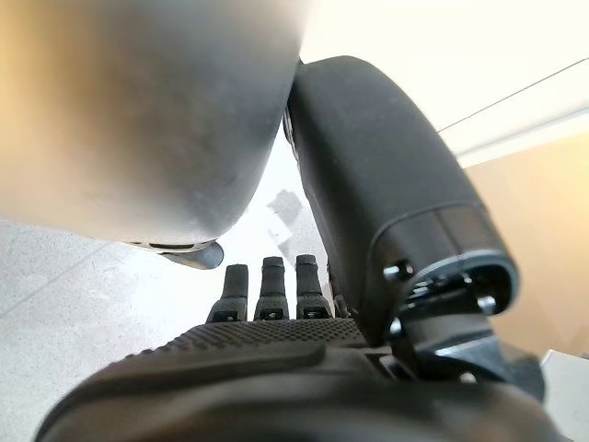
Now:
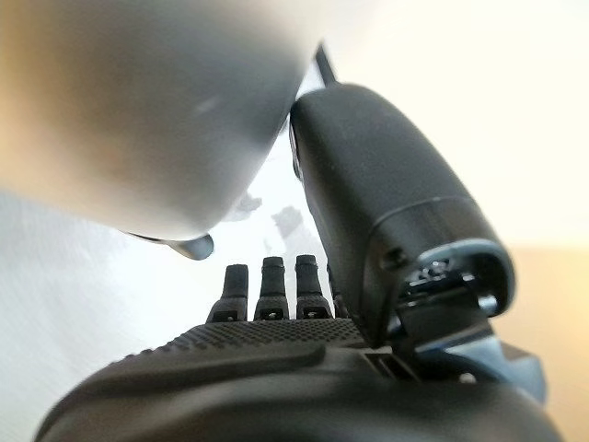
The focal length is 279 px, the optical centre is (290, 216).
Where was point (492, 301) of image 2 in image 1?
on the gripper
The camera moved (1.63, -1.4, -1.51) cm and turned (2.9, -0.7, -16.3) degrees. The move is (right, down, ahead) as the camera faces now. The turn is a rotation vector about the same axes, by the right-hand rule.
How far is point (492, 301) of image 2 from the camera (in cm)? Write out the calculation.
Same point in image 1: it moves with the camera, so can't triangulate
Depth: about 5.3 cm
